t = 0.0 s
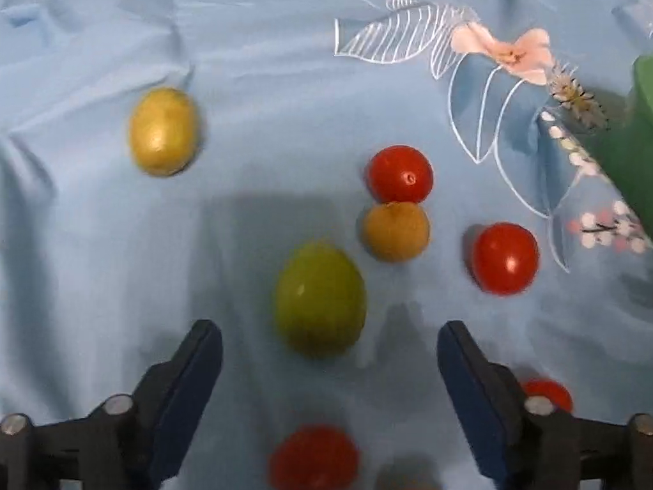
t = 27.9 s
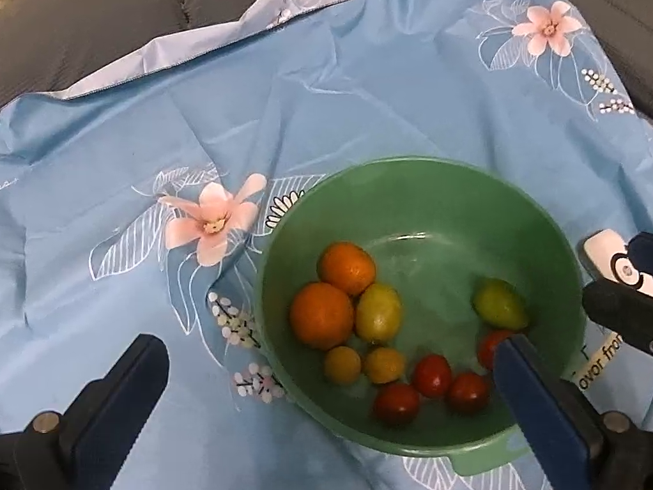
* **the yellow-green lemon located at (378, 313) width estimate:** 32 millimeters
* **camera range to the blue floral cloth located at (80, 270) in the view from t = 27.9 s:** 288 millimeters
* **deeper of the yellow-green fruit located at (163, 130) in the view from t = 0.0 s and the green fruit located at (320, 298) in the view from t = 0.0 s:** the yellow-green fruit
